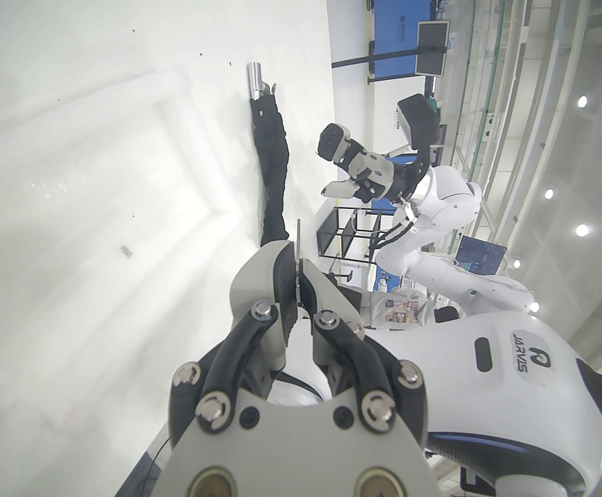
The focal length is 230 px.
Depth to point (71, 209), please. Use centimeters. Roughly 15.4 centimeters
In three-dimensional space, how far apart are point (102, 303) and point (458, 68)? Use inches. Roughly 193.4 inches
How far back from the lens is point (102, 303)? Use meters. Roughly 0.179 meters
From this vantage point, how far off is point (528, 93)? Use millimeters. Roughly 2759 millimeters
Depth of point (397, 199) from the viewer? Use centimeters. Roughly 35.7 centimeters
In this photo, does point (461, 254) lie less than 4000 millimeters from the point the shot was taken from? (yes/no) Yes
